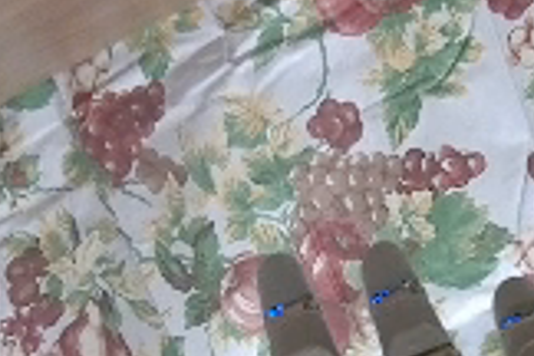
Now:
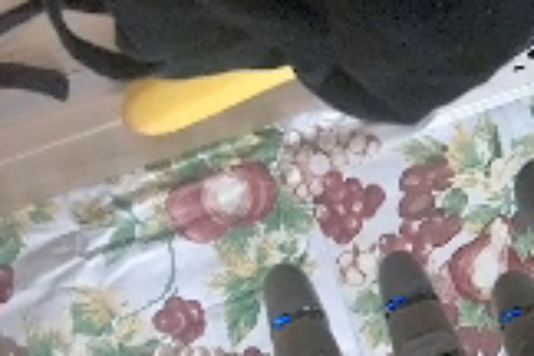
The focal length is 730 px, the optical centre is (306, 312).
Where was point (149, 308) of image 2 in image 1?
[303, 114]
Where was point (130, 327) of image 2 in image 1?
[285, 136]
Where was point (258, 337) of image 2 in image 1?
[420, 138]
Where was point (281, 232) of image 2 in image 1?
[442, 13]
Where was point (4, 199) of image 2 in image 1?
[148, 1]
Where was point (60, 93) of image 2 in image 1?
out of view
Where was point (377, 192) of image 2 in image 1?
out of view
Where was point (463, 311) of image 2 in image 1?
out of view
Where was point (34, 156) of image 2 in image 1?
out of view
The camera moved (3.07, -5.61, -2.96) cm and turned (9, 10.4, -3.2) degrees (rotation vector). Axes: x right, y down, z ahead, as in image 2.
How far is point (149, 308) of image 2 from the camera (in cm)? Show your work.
In image 1: (303, 114)
Lens distortion: small, but non-square pixels can throw off triangulation
Depth ≈ 66.0 cm
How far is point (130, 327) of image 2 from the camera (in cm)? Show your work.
In image 1: (285, 136)
Lens distortion: small, but non-square pixels can throw off triangulation
Depth ≈ 65.8 cm
